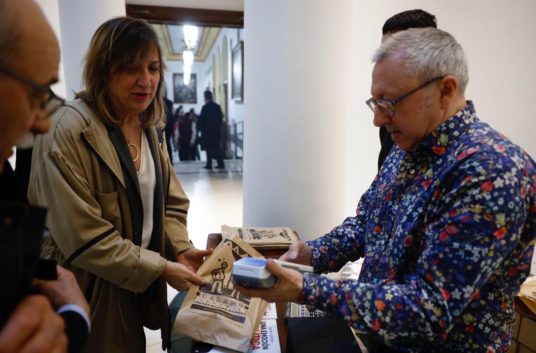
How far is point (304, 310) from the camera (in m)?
1.62
